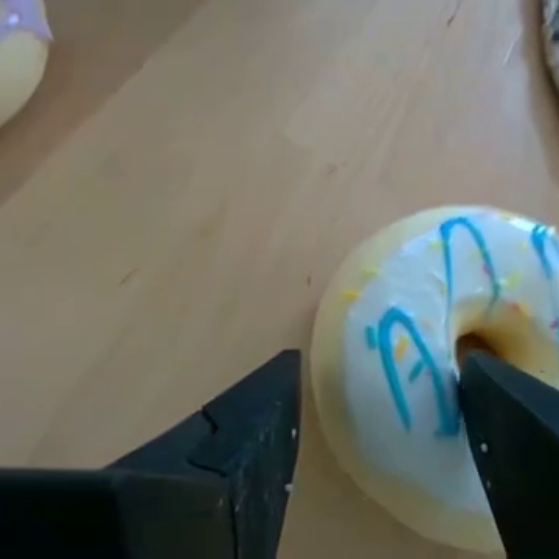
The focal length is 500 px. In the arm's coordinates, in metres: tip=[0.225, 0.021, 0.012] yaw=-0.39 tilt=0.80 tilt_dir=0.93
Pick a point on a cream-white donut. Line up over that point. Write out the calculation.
Cream-white donut: at (426, 295)
Spot straight below the gripper: (366, 371)
Offset right in the picture ≈ 0.013 m
Offset up in the picture ≈ 0.016 m
Picture right, in the arm's axes = (cos(yaw), sin(yaw)) = (cos(-0.39), sin(-0.39)) = (0.925, -0.380)
Picture up, in the arm's axes = (-sin(yaw), cos(yaw)) = (0.380, 0.925)
Move = offset right × picture right + offset up × picture up = 0.013 × (0.925, -0.380) + 0.016 × (0.380, 0.925) = (0.018, 0.010) m
New position = tip + move = (0.225, 0.021) + (0.018, 0.010) = (0.243, 0.031) m
Length of the move = √(0.018² + 0.010²) = 0.021 m
Lined up before moving (within 0.02 m)? 0.021 ≥ 0.02, so no
